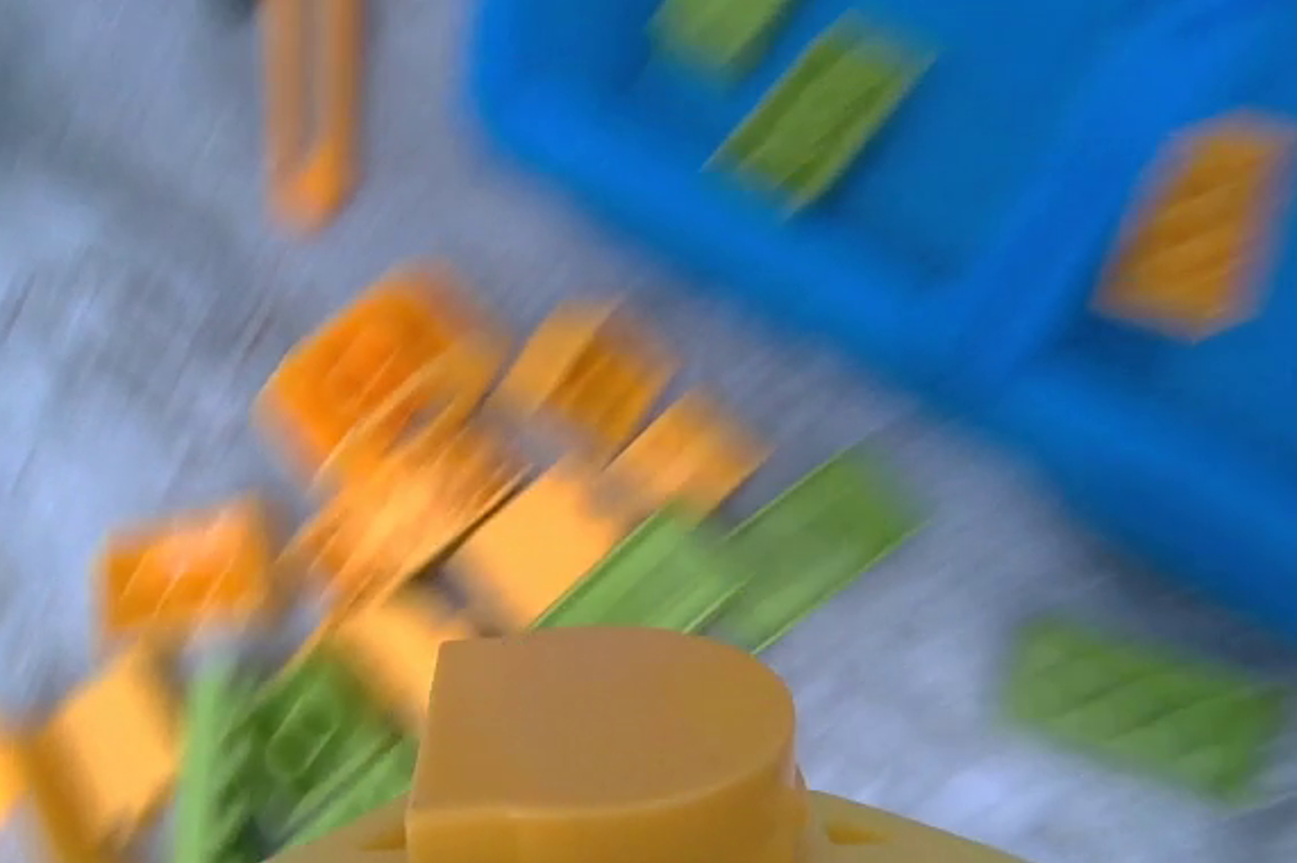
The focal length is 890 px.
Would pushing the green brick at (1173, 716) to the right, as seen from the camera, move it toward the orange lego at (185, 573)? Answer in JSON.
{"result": "no"}
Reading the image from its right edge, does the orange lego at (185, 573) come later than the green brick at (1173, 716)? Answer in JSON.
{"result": "yes"}
